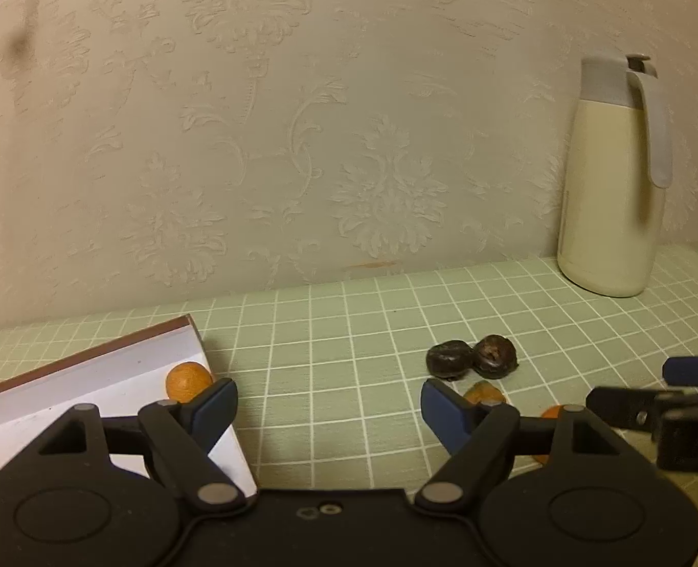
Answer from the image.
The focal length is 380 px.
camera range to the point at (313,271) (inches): 18
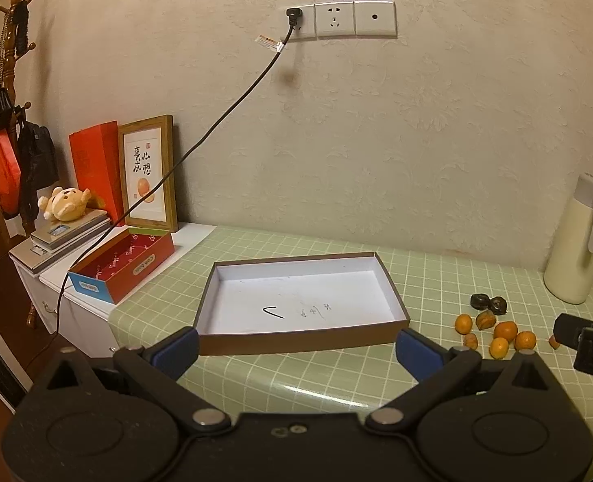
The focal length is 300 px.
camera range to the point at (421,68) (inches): 20
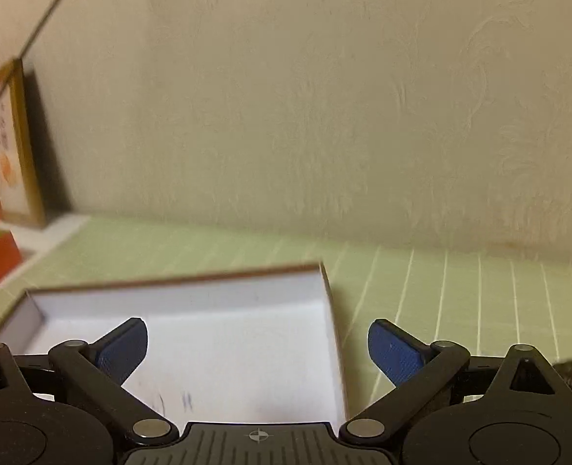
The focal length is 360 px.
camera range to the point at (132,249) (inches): 18
